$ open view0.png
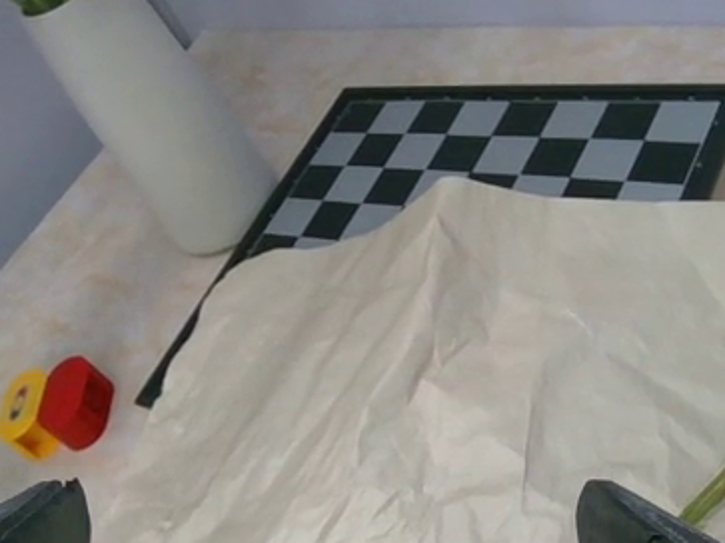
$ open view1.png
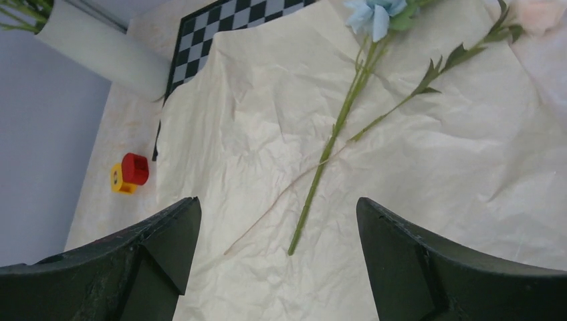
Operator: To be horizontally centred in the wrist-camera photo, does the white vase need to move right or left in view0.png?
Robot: right
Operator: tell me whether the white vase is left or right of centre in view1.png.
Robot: left
